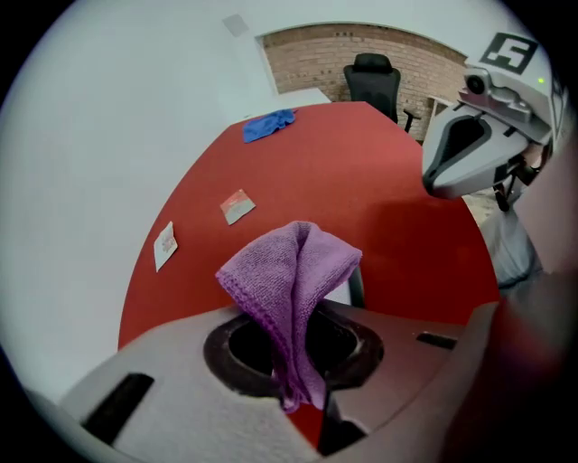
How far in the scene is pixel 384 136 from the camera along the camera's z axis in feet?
0.979

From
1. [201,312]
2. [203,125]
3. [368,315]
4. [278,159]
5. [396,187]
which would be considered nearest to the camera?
[368,315]

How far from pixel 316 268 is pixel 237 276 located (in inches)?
2.18

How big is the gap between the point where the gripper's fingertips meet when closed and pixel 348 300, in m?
0.064

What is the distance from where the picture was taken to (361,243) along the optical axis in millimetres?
171

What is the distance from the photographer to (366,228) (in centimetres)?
18.1

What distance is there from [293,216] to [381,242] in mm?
135

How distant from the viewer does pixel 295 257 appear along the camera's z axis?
0.102 m

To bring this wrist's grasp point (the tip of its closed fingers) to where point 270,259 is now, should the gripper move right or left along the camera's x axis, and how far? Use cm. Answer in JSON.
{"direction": "left", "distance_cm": 2.1}

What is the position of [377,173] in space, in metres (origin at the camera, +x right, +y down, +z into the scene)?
(0.174, -0.114, 0.230)

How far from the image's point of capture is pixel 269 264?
8.7 centimetres

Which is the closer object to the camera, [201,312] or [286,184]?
[201,312]

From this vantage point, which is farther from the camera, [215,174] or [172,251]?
[215,174]

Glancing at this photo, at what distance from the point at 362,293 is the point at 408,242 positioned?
101 millimetres

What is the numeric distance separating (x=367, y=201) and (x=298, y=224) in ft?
0.505

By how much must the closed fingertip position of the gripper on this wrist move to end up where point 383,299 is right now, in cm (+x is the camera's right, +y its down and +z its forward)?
(10.1, 2.7, 2.0)

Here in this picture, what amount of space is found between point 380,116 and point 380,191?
1.510 ft

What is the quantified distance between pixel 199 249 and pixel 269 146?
342mm

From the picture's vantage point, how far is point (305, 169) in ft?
0.907

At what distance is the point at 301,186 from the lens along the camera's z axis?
0.825 feet

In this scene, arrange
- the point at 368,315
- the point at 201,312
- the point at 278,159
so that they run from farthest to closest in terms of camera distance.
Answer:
1. the point at 278,159
2. the point at 201,312
3. the point at 368,315

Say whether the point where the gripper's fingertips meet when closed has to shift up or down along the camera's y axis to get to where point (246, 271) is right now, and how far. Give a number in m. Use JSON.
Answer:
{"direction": "up", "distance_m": 0.029}

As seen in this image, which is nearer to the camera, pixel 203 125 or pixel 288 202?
pixel 288 202

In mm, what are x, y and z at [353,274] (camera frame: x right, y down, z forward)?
(74, 50, 145)

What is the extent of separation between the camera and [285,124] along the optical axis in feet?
1.490

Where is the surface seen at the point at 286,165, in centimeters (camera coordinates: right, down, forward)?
(-0.7, -15.0, 29.8)

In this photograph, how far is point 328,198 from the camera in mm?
223
